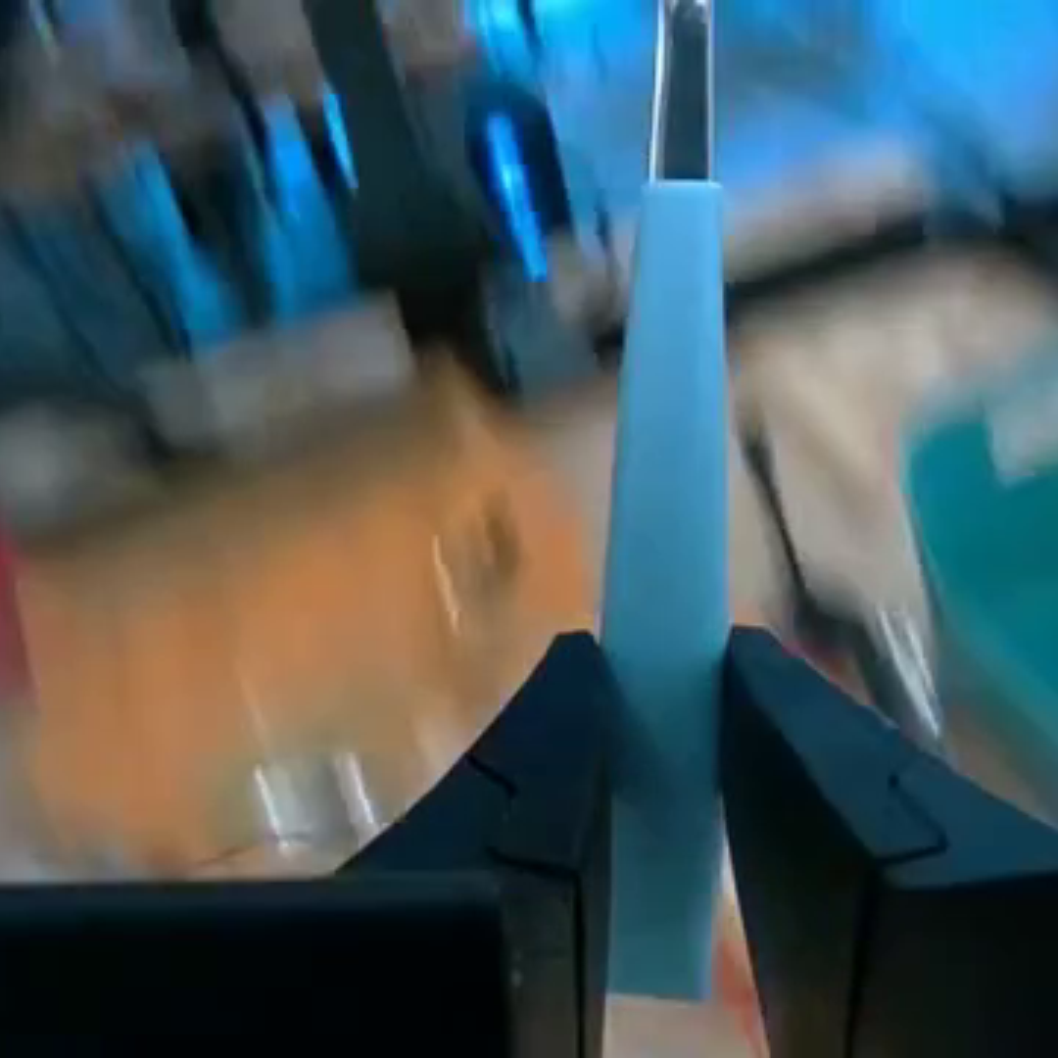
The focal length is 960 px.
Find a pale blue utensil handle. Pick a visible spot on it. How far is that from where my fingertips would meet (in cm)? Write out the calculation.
Where the fingertips would meet: pixel (681, 684), depth ≈ 10.9 cm
Pale blue utensil handle: pixel (665, 412), depth ≈ 9.6 cm
Ahead = object depth − fingertip depth = 9.6 − 10.9 = -1.3 cm
Right of the fingertips ≈ -0.3 cm
Down from the fingertips ≈ -2.9 cm
Distance = √(ahead² + right² + down²) = √((-1.3)² + (-0.3)² + (-2.9)²) = 3.2 cm
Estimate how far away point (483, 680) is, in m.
0.464
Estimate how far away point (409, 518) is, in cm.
56.6
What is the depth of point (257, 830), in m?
0.427
